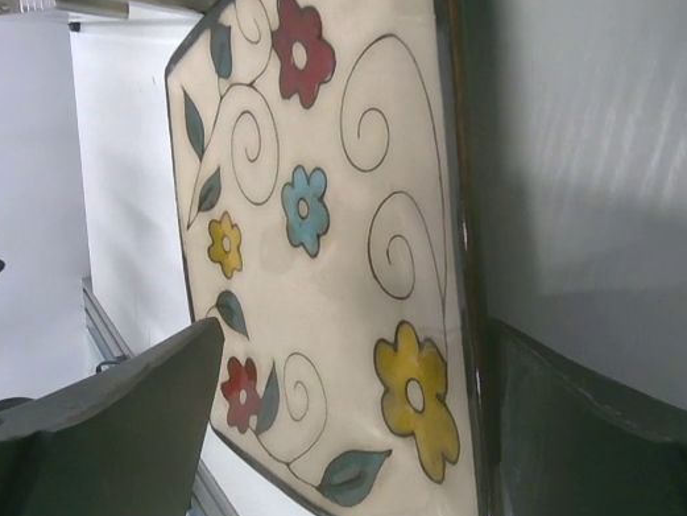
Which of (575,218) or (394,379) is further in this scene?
(394,379)

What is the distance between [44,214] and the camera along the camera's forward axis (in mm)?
664

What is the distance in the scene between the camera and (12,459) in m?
0.063

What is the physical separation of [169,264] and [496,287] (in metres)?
0.303

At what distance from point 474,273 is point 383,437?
73 millimetres

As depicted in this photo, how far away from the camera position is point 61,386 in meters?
0.748

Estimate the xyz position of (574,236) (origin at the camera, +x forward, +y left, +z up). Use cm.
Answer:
(12.0, -5.4, 0.5)

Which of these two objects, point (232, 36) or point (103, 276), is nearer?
point (232, 36)

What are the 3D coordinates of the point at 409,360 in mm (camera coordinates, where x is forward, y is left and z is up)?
(159, -21, -32)

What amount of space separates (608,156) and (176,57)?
0.804ft

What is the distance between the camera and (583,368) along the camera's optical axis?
0.104m

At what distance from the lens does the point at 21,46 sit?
0.593 meters

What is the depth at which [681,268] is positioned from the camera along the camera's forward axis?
102mm

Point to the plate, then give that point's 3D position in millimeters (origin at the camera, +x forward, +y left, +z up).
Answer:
(327, 247), at (191, 6, 4)

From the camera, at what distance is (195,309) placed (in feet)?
1.015

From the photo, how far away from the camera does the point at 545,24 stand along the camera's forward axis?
0.396 ft

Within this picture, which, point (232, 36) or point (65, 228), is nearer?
point (232, 36)

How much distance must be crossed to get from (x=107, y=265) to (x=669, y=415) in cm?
59.5
